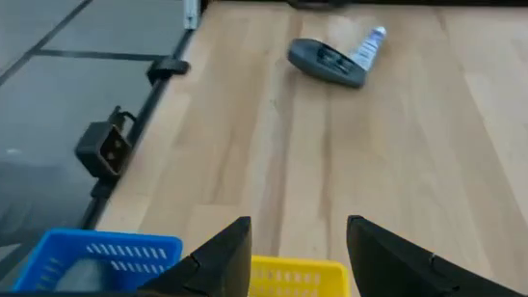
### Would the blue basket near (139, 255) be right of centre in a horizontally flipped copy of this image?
Yes.

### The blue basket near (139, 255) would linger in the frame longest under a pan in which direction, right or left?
Left.

